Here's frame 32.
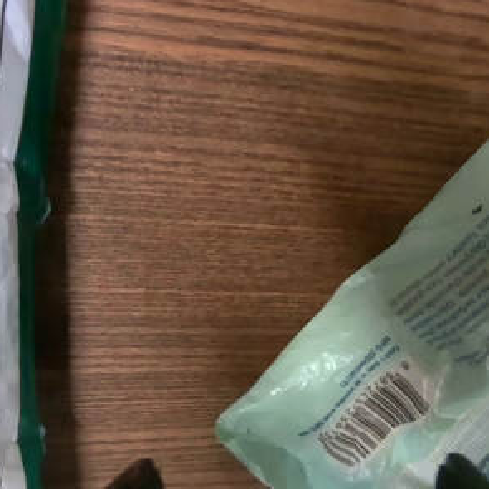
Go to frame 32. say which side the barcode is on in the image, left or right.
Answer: Right
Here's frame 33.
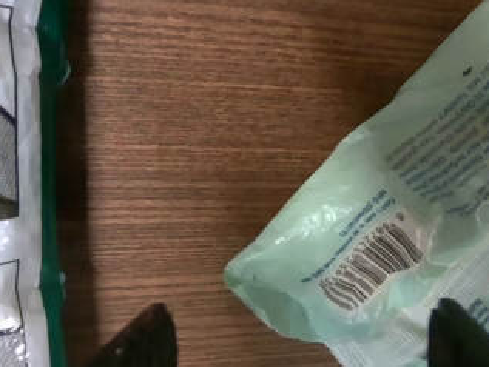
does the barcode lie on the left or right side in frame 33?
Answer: Right
